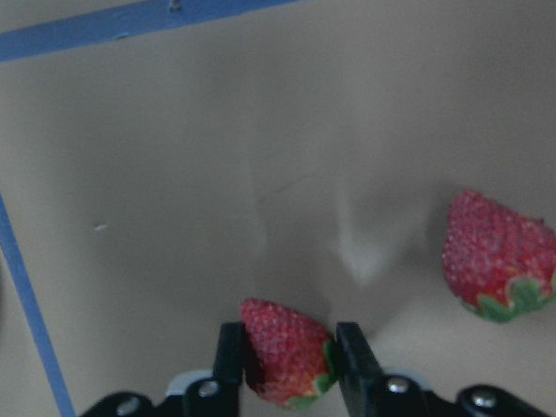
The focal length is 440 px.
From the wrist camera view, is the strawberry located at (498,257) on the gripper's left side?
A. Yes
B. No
B. No
